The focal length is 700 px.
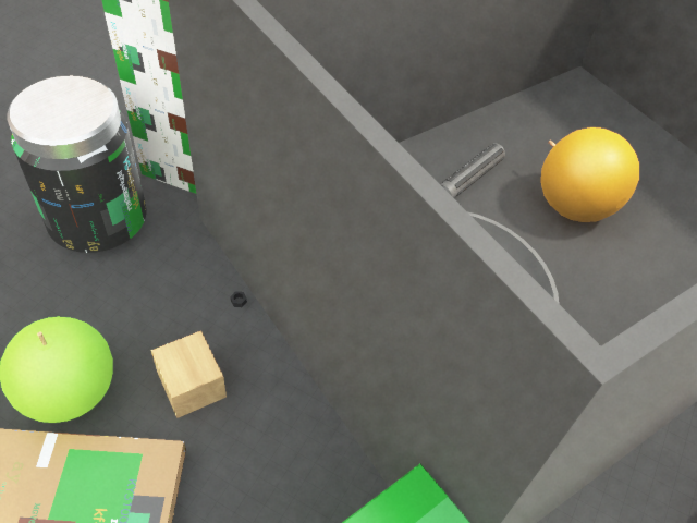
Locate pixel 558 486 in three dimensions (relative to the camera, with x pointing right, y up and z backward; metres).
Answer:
(0.097, -0.104, -0.325)

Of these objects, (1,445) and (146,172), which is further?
(146,172)

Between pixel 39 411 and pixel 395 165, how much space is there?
0.834ft

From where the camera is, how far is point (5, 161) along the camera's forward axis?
1.771ft

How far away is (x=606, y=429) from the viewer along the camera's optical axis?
0.916 ft

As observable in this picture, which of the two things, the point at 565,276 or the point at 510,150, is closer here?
the point at 565,276

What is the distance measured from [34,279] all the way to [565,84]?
479 millimetres

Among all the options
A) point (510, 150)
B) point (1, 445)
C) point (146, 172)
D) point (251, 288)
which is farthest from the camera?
point (510, 150)

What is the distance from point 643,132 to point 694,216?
9.8cm

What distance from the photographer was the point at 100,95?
0.437 m

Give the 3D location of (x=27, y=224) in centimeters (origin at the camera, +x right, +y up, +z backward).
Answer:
(-23.0, 2.6, -50.3)

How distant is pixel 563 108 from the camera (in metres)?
0.622

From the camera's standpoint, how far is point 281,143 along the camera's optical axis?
0.327m

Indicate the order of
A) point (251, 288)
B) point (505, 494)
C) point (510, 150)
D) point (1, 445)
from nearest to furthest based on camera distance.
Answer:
point (505, 494), point (1, 445), point (251, 288), point (510, 150)

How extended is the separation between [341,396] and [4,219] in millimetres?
283

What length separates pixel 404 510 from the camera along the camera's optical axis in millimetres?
320

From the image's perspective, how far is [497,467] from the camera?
0.277 meters

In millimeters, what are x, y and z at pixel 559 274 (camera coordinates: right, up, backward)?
(152, -9, -504)

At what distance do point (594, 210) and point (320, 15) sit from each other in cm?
23.4

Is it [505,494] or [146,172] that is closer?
[505,494]

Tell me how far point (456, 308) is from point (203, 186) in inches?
10.62

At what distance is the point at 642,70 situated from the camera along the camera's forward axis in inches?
23.93

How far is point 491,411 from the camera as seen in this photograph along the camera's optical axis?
26.2 centimetres
